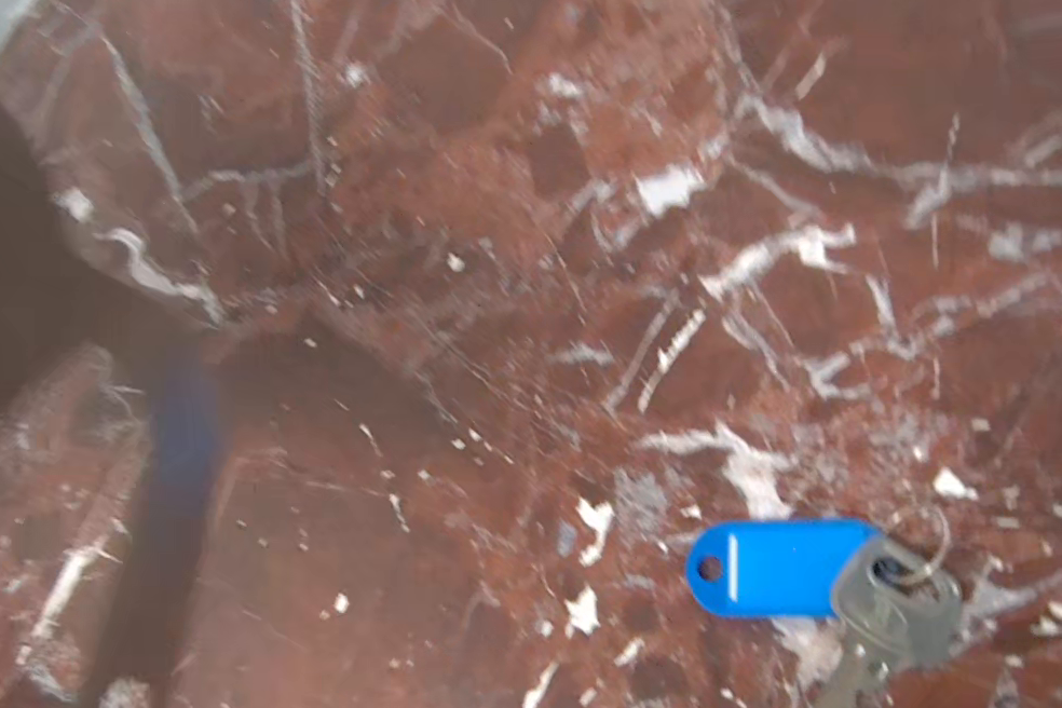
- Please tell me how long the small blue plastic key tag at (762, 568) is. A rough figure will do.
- That's around 38 mm.
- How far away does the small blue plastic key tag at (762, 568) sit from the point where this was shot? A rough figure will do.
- 176 mm.
